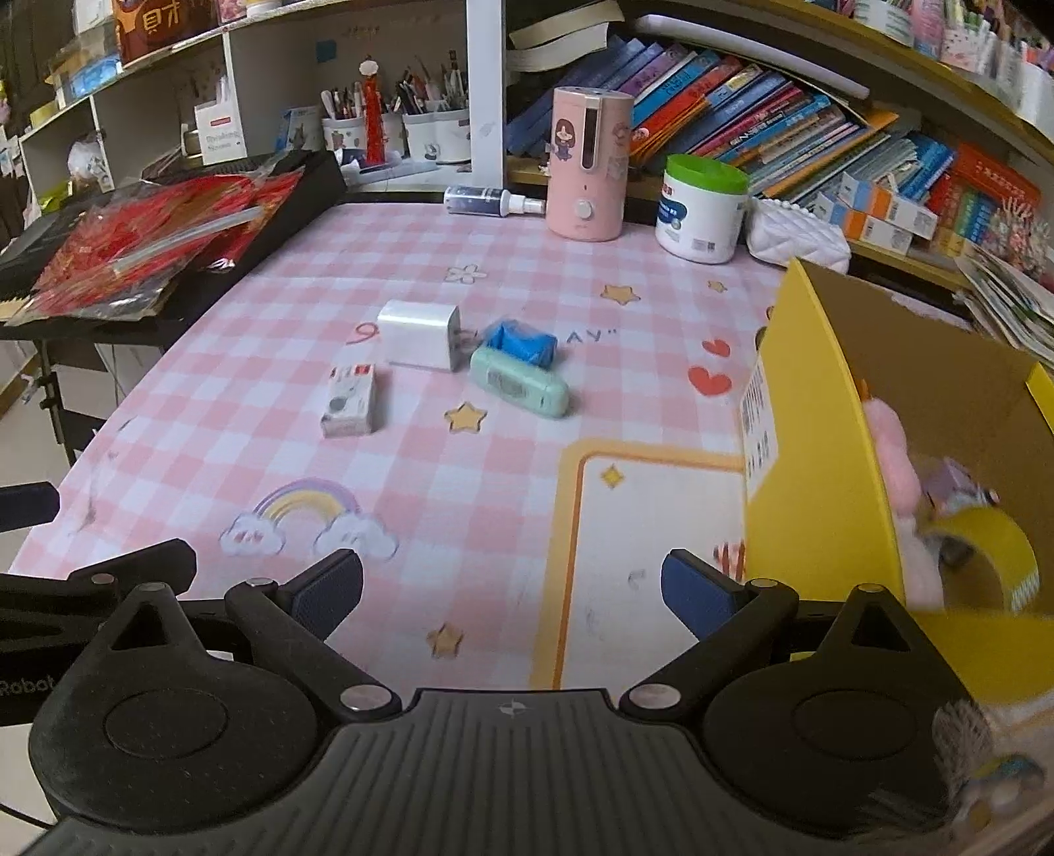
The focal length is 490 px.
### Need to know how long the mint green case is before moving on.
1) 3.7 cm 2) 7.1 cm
2

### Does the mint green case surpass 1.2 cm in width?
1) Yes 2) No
1

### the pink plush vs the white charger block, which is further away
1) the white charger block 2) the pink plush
1

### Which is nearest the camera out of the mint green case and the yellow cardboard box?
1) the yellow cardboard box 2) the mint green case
1

